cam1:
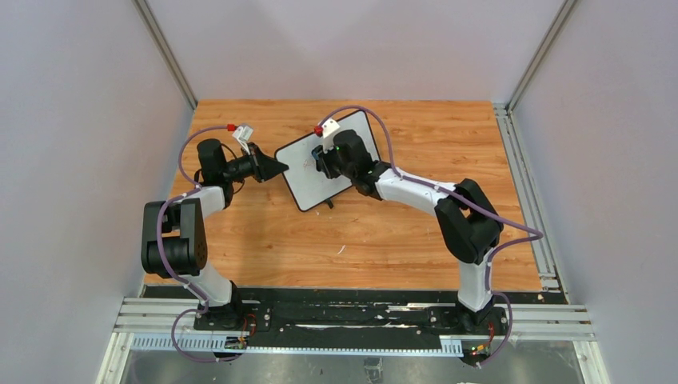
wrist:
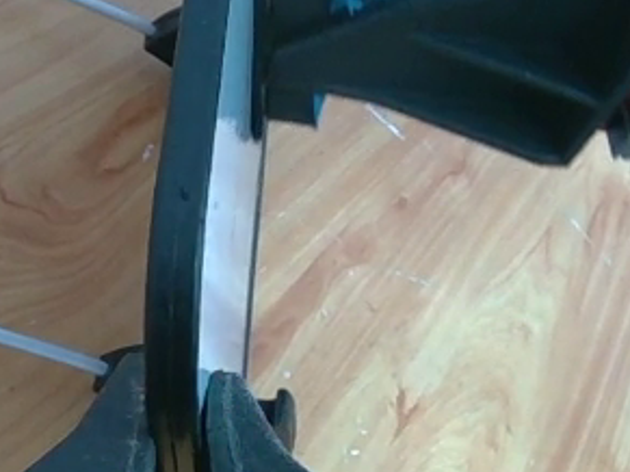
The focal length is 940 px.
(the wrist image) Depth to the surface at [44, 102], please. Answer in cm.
roughly 34.2 cm
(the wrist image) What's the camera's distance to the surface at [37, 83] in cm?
roughly 34.5 cm
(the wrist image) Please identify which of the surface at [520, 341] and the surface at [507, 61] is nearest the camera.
the surface at [507, 61]
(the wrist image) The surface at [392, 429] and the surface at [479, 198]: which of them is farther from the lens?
the surface at [479, 198]
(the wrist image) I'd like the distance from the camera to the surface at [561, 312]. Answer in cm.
roughly 50.6 cm
